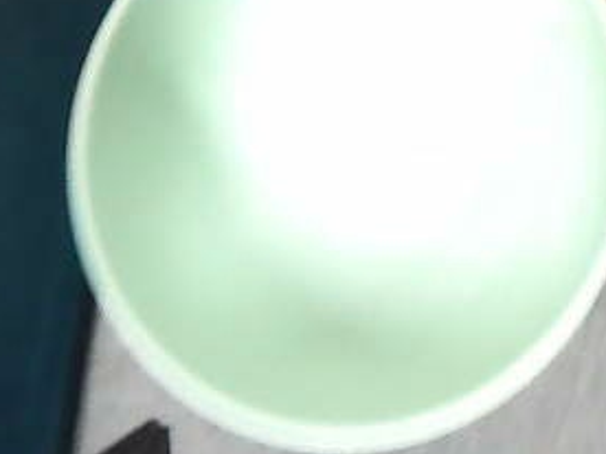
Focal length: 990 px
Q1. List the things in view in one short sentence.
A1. There is a pale green bowl, a dark blue area on the left, a gray surface, and a small black object at the bottom edge.

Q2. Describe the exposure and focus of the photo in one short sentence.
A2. The photo is blurry, with a large overexposed white area.

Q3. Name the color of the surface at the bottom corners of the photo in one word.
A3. Gray

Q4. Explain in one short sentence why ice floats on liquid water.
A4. Ice floats because it is less dense than liquid water.

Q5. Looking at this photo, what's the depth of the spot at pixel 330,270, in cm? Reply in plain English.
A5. Somewhere near 28.5 cm.

